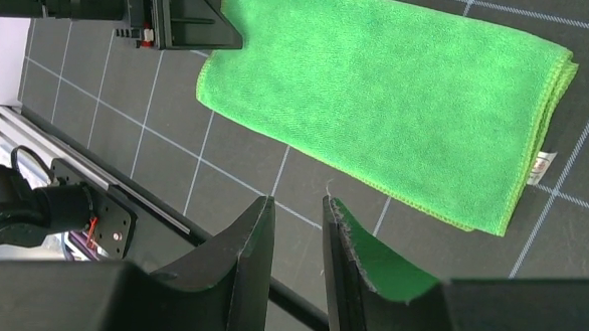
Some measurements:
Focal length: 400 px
### Is the white care tag at [545, 159] on the gripper's right or left side? Tell me briefly.
Going by the photo, right.

### What's the remaining forward stroke to the green towel at [428, 104] (m)? Tell me briefly.
Estimated 0.14m.

### Sideways, where's the green towel at [428, 104] compared to the fingertips (m)? Tell me briefly.
0.09m to the right.

### How far forward must the end effector still travel before its fingertips draw level with the white care tag at [545, 159] (m)? Tell me briefly.
About 0.09m, forward only.

